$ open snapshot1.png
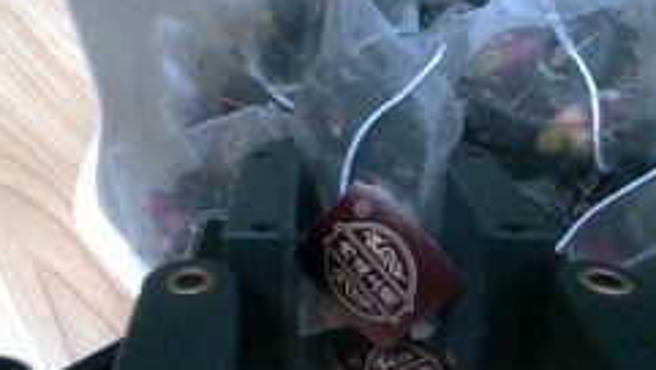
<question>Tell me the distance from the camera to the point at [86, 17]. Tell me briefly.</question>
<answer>That's 10.3 cm.</answer>
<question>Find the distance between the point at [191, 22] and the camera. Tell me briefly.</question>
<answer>The depth is 11.7 cm.</answer>
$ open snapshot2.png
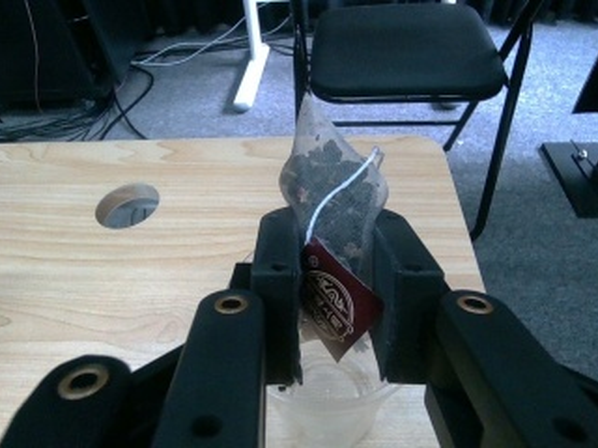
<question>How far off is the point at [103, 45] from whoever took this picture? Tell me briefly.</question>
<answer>About 138.0 cm.</answer>
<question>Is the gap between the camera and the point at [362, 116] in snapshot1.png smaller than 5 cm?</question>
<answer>No</answer>
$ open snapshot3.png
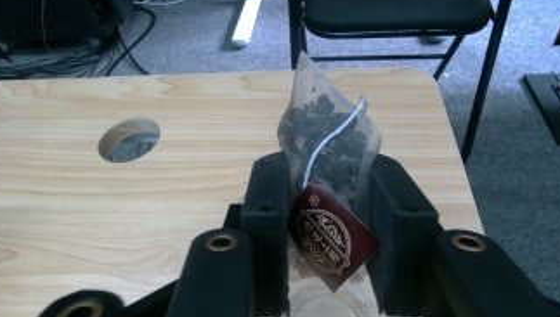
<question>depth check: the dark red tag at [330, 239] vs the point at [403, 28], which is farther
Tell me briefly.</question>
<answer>the point at [403, 28]</answer>
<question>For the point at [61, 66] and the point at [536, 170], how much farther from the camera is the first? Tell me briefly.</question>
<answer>Around 52.5 cm, I think.</answer>
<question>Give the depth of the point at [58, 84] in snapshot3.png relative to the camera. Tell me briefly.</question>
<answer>Maybe 36.8 cm.</answer>
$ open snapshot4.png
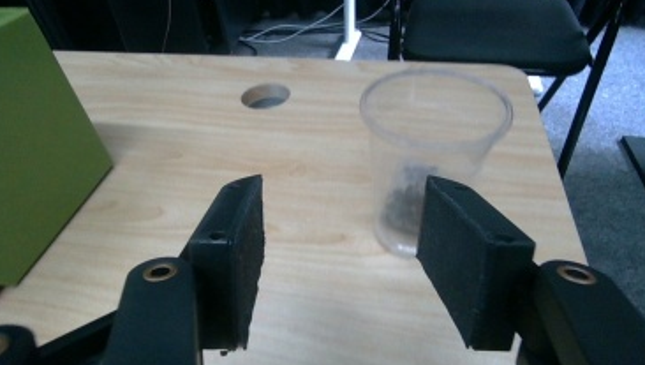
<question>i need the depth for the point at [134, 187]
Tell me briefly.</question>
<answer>29.5 cm or so.</answer>
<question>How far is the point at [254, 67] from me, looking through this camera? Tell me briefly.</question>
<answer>That's 43.5 cm.</answer>
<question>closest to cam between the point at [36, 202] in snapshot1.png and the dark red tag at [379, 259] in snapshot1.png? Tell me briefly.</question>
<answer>The dark red tag at [379, 259] in snapshot1.png is closer.</answer>
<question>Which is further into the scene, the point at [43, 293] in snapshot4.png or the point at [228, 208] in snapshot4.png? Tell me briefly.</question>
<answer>The point at [43, 293] in snapshot4.png is farther.</answer>
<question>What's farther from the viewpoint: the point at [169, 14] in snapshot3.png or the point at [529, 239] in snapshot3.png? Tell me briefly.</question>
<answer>The point at [169, 14] in snapshot3.png is farther.</answer>
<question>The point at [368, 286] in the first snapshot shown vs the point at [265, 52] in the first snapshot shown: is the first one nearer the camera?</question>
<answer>Yes</answer>
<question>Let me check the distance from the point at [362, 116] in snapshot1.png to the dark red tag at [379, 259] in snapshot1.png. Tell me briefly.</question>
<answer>Close to 2.2 cm.</answer>
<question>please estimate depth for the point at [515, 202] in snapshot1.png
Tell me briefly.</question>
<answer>The depth is 7.9 cm.</answer>
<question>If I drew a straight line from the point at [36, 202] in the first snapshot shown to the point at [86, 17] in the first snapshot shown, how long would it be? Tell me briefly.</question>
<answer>10.6 cm</answer>
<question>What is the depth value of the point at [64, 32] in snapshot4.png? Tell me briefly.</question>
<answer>Maybe 134.2 cm.</answer>
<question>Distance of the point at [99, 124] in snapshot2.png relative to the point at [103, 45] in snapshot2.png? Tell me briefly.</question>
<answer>I'd say 29.2 cm.</answer>
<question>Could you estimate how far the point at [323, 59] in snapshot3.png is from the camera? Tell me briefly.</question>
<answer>It's 134.8 cm away.</answer>
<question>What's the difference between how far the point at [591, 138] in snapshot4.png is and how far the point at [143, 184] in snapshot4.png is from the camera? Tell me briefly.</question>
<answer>About 94.6 cm further away.</answer>
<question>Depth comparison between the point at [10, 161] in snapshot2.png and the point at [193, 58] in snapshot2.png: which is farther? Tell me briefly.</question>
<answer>The point at [193, 58] in snapshot2.png is further.</answer>
